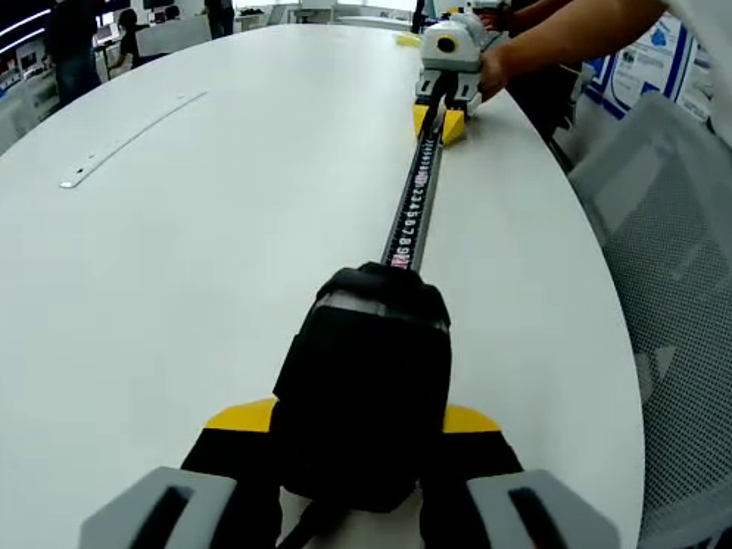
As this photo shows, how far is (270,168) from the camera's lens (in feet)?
0.866

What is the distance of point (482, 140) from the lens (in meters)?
0.364

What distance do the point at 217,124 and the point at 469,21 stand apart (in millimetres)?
349

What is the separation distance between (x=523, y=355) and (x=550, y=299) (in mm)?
59

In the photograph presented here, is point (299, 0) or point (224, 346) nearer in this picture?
point (224, 346)

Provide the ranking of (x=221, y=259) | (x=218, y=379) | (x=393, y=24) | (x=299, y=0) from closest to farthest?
1. (x=218, y=379)
2. (x=221, y=259)
3. (x=393, y=24)
4. (x=299, y=0)

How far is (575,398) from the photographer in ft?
0.490

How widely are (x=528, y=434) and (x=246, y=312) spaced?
0.172m

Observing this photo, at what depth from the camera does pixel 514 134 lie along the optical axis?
1.333ft

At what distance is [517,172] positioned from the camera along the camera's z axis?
0.317 m

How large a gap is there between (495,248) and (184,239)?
23.4 centimetres

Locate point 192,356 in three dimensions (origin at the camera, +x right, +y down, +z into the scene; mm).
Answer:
(-93, 45, 145)

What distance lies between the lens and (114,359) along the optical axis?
0.433ft

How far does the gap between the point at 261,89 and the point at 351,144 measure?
260mm

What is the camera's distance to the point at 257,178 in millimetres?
252

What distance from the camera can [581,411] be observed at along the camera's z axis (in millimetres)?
143

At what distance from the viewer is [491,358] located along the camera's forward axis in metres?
0.165

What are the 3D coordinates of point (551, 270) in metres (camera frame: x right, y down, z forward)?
(0.149, -0.002, 0.218)

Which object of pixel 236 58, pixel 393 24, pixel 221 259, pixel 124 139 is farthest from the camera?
pixel 393 24

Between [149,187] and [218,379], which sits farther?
[149,187]

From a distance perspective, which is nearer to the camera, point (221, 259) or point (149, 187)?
point (221, 259)

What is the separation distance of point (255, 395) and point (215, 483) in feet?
0.281

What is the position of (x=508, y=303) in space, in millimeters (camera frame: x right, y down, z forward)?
(96, 20, 193)
